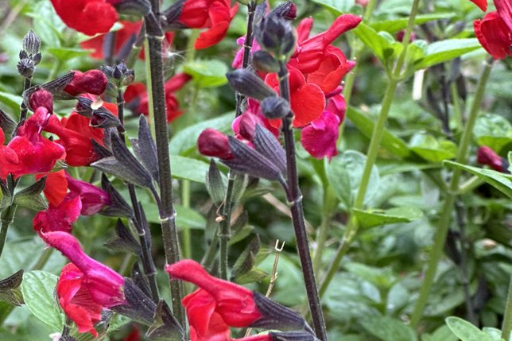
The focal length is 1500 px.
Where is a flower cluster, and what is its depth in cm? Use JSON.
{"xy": [305, 92], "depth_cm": 29.4}
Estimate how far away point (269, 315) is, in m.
0.27
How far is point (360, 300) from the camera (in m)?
0.47
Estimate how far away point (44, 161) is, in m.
0.29
